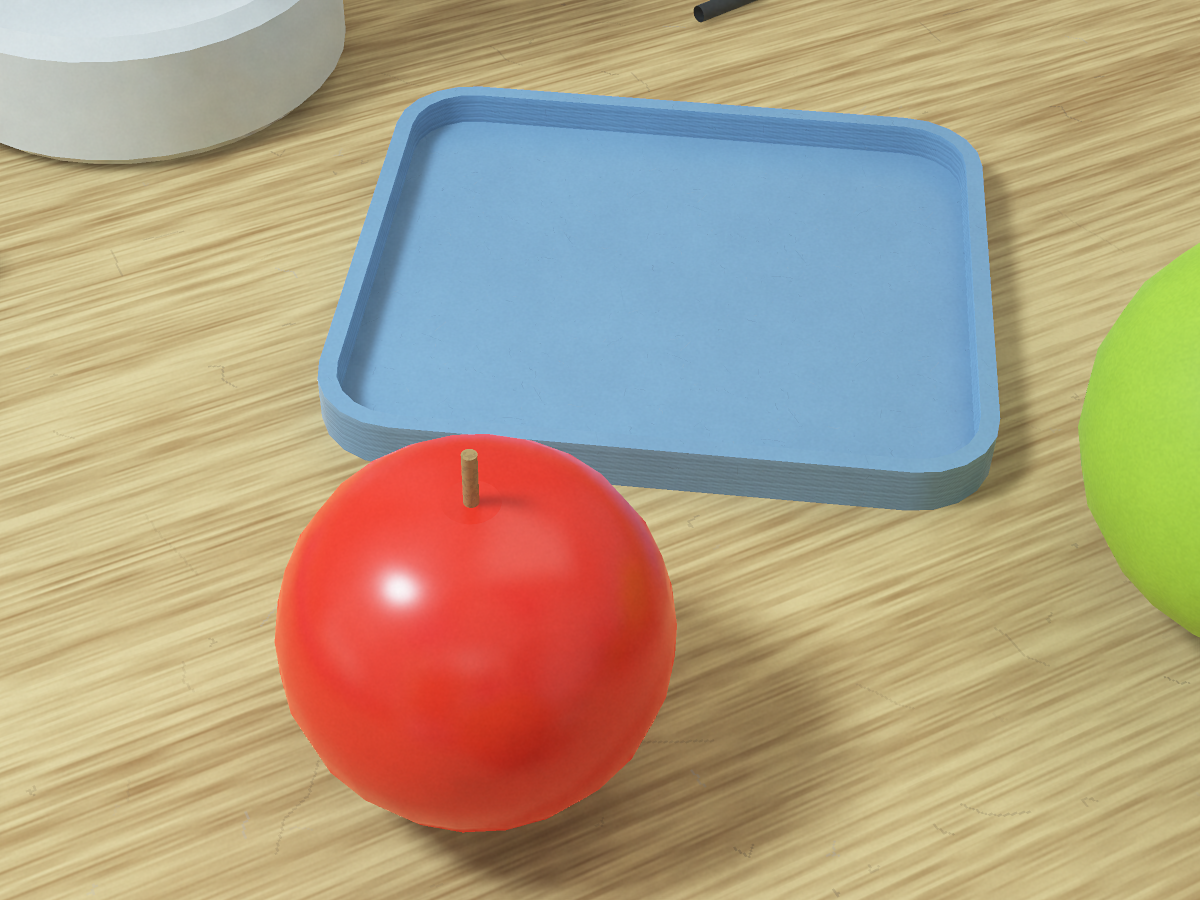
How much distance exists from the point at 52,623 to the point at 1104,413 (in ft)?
0.64

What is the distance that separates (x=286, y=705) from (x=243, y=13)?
0.595 feet

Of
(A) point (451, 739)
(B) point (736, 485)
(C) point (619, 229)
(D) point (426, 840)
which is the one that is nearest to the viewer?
(A) point (451, 739)

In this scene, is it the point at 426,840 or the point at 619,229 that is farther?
the point at 619,229

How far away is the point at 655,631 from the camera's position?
0.943 feet

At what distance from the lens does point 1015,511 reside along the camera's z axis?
0.37m

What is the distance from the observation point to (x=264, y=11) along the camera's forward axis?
43.4 centimetres

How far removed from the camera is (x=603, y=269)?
1.358 feet

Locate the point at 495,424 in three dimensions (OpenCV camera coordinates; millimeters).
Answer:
(-21, -5, 366)

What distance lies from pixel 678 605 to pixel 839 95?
0.585 ft

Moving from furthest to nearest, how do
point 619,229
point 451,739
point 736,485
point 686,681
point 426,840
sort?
point 619,229 → point 736,485 → point 686,681 → point 426,840 → point 451,739

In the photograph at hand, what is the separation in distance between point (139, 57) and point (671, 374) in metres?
0.14

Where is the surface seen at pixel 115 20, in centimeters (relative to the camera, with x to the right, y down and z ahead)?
(-11.2, -9.9, 42.6)

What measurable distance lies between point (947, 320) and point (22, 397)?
19.8cm

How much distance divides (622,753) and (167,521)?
0.386 ft

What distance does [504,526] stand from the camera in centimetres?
27.9

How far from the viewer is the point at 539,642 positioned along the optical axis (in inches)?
10.74

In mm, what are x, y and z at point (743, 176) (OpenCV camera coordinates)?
(34, -65, 440)

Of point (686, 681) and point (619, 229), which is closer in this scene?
point (686, 681)

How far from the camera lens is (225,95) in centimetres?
43.7

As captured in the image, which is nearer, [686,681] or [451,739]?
[451,739]

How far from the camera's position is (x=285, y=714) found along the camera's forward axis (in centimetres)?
32.7

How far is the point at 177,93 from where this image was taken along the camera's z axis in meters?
0.43
